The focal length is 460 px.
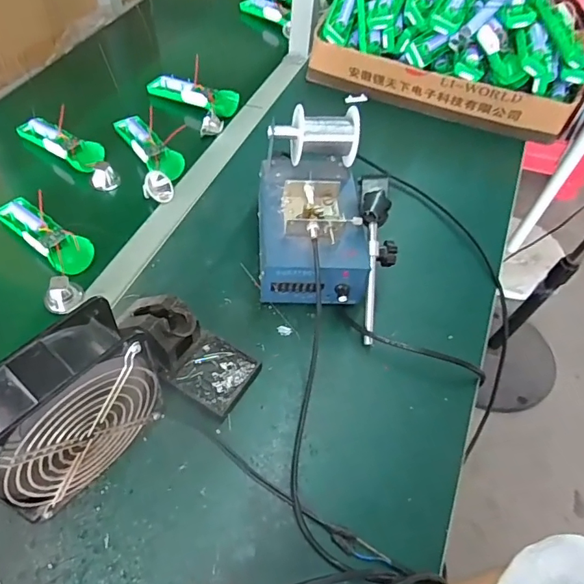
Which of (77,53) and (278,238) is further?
(77,53)

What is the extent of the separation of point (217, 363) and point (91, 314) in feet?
0.516

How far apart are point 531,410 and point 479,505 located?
0.292 m

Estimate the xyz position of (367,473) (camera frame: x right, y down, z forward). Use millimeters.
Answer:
(68, 169, 432)

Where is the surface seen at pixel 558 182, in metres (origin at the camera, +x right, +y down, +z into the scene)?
(0.695, -0.283, 1.361)

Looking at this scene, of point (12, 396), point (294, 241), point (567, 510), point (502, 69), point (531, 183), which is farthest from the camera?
point (531, 183)

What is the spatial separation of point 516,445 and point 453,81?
864mm

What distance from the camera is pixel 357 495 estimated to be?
1.365 feet

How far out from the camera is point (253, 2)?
0.920 meters

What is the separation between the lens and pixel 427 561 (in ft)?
1.247

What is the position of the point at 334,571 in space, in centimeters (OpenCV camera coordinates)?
(3.3, 22.3, 36.1)

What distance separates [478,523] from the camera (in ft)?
3.480

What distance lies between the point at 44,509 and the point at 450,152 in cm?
68.7

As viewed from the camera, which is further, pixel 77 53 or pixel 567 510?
pixel 567 510

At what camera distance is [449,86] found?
2.373 ft

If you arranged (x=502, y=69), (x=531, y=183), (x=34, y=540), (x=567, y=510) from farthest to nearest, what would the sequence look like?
(x=531, y=183) > (x=567, y=510) > (x=502, y=69) > (x=34, y=540)

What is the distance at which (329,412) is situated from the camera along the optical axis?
0.457 meters

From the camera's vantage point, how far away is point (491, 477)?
3.678 ft

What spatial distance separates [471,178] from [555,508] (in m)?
0.816

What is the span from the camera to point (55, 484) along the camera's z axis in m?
0.338

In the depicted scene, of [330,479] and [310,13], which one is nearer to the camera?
[330,479]

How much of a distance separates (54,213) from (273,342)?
581mm

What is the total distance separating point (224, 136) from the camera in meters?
0.705
